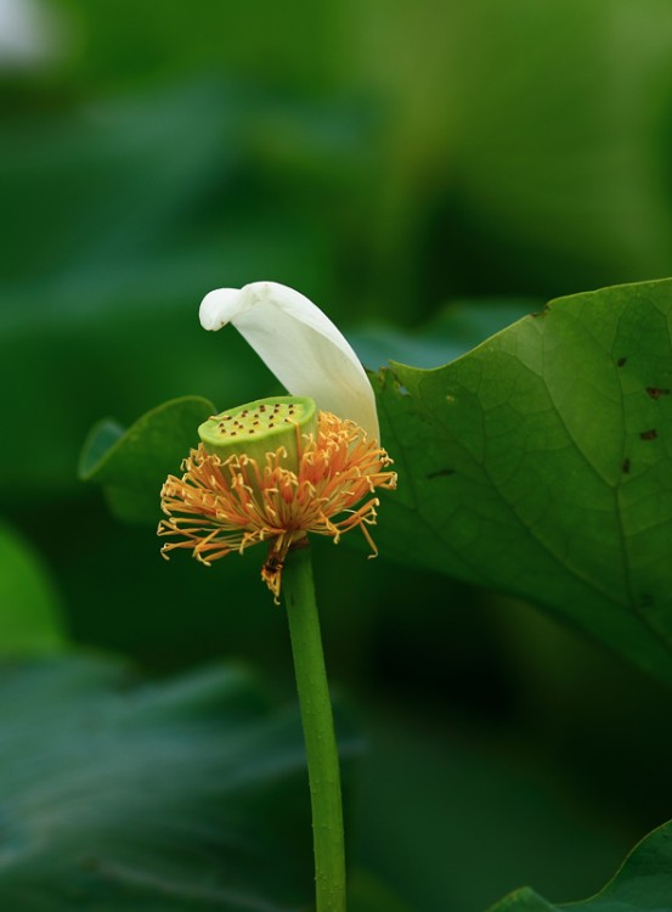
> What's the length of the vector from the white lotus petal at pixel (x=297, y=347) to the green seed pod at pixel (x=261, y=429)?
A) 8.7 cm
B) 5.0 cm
B
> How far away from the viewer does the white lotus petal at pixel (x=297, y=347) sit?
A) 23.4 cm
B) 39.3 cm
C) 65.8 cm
C
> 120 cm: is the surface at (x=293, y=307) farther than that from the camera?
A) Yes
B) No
B
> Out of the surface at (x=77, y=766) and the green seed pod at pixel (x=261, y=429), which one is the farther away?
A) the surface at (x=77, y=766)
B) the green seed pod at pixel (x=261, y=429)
A
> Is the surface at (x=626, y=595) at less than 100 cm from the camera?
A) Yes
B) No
A
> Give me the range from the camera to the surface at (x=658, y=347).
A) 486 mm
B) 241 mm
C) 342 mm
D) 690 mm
D
